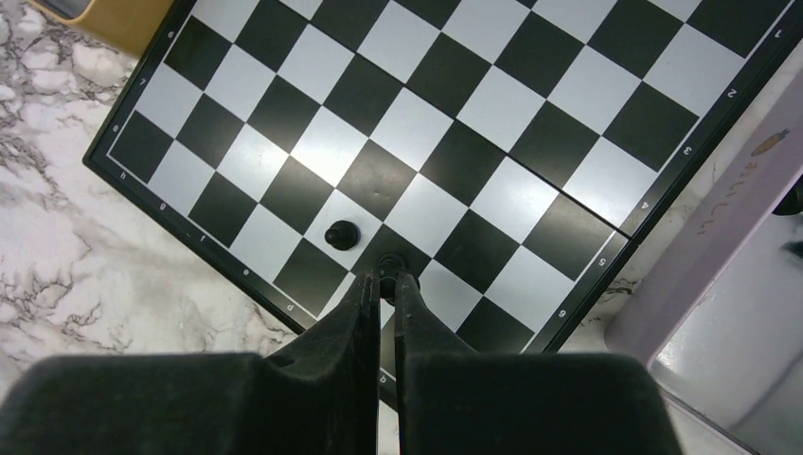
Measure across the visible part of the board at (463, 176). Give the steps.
Physical span ≈ 31.6 cm
Edge pixels: (102, 176), (688, 176)
Span in the image = 688 - 102 = 586 px
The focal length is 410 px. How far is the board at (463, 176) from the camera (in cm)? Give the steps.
Depth = focal length × physical span / span in the image = 410 × 31.6 / 586 = 22.1 cm
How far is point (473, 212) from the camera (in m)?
0.21
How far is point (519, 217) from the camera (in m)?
0.20
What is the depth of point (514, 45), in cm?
20.2
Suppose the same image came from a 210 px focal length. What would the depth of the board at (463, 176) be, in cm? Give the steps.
Depth = focal length × physical span / span in the image = 210 × 31.6 / 586 = 11.3 cm
